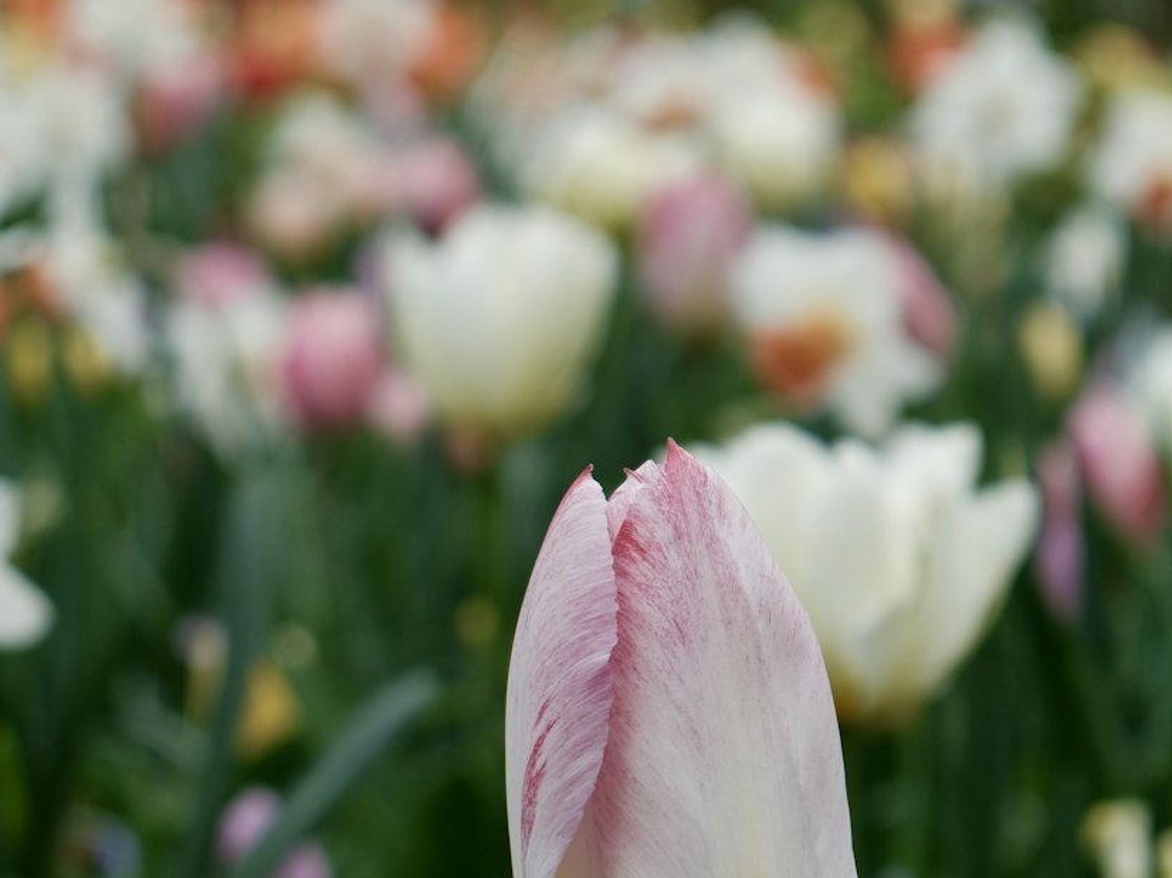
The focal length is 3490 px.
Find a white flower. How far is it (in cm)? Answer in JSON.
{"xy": [886, 549], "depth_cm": 55.3}
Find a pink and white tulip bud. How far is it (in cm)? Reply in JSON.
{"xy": [673, 787], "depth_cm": 37.4}
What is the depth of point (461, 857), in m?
0.67
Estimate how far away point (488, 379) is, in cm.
77.2
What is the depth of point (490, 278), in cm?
77.3
